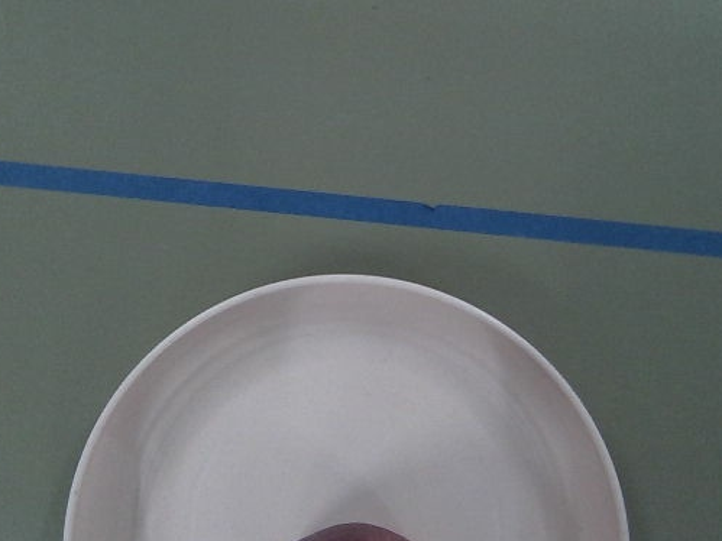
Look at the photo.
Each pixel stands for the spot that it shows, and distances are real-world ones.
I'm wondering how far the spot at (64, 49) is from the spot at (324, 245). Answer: 134 millimetres
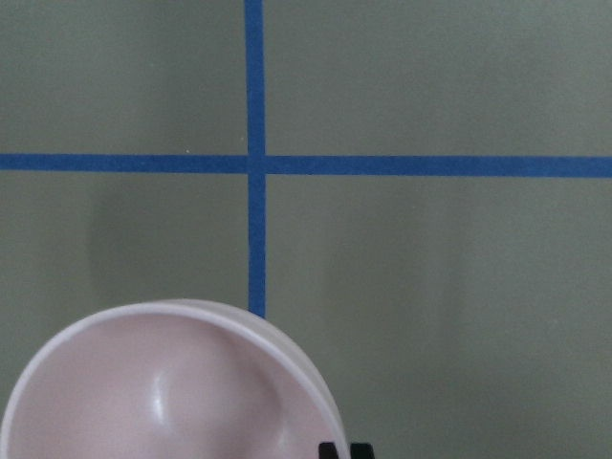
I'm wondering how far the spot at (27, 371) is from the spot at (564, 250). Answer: 239 millimetres
